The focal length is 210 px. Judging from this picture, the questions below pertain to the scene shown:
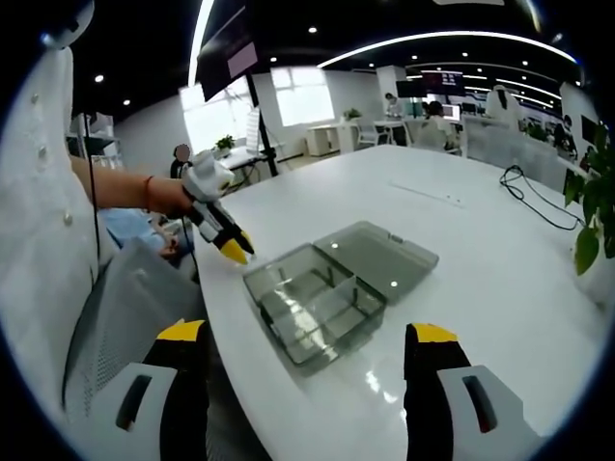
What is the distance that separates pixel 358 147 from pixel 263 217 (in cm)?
362.0

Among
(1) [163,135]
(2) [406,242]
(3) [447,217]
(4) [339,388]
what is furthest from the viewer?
(1) [163,135]

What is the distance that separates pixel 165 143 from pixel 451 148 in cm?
531.5

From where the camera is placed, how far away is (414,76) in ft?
13.46

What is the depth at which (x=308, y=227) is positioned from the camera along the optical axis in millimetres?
451

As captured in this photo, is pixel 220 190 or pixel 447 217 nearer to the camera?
pixel 220 190

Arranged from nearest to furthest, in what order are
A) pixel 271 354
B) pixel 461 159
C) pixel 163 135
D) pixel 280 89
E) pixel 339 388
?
pixel 339 388 → pixel 271 354 → pixel 461 159 → pixel 163 135 → pixel 280 89

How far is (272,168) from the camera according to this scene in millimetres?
1062

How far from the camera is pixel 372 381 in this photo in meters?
0.16

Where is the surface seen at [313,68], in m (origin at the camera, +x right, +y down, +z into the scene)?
(0.159, -4.474, 4.347)

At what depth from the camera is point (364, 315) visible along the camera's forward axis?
0.23m

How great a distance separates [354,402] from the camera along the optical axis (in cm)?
14.2

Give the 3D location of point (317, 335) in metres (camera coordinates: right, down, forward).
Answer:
(0.012, 0.125, 0.222)

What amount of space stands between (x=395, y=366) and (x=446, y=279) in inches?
6.04

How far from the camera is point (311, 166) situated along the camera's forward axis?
94.5 cm

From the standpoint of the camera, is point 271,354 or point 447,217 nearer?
point 271,354

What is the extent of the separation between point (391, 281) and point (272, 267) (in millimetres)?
166

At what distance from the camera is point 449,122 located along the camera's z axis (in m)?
1.56

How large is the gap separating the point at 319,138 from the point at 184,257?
4305 millimetres

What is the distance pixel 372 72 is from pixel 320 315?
7.47m

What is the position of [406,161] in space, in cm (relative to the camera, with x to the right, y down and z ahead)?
(43.5, -30.5, 78.6)

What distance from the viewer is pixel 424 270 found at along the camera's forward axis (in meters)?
0.24

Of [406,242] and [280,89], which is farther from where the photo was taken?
[280,89]
